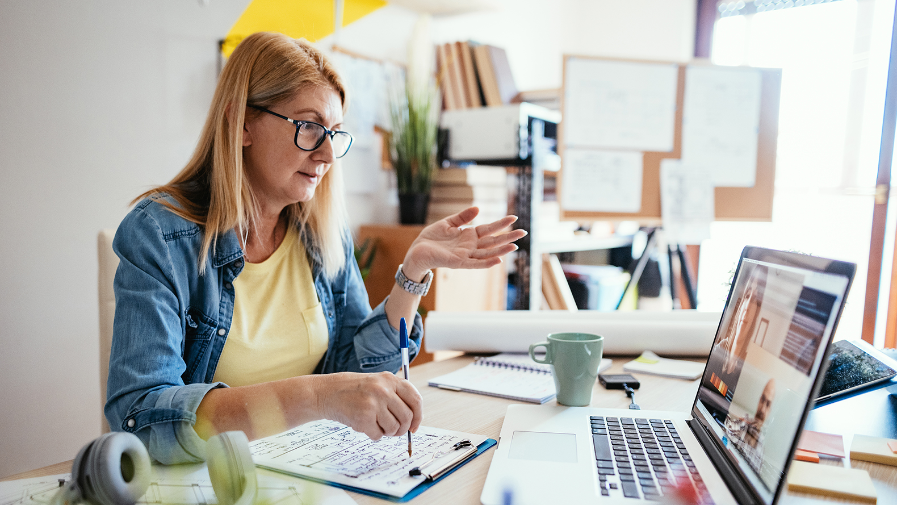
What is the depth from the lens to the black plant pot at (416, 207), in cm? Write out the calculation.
Edges: (398, 197), (429, 197)
Real size across the line of sight ~ 12.8 cm
Apparent size = 429 - 398 = 31 px
Focal length ~ 580 px
Distance = focal length * real size / apparent size = 580 * 12.8 / 31 = 239.5 cm
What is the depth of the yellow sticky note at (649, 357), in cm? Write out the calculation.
Edges: (635, 359), (659, 362)
Real size across the line of sight ~ 4.6 cm
Apparent size = sqrt((659 - 635)**2 + (362 - 359)**2) = 24 px
Distance = focal length * real size / apparent size = 580 * 4.6 / 24 = 111.2 cm
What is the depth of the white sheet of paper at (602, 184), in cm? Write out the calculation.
Edges: (562, 180), (641, 180)
Real size across the line of sight ~ 31.1 cm
Apparent size = 641 - 562 = 79 px
Distance = focal length * real size / apparent size = 580 * 31.1 / 79 = 228.3 cm
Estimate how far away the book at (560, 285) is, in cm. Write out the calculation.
Edges: (544, 253), (566, 309)
Real size across the line of sight ~ 28.4 cm
Apparent size = sqrt((566 - 544)**2 + (309 - 253)**2) = 60 px
Distance = focal length * real size / apparent size = 580 * 28.4 / 60 = 274.5 cm
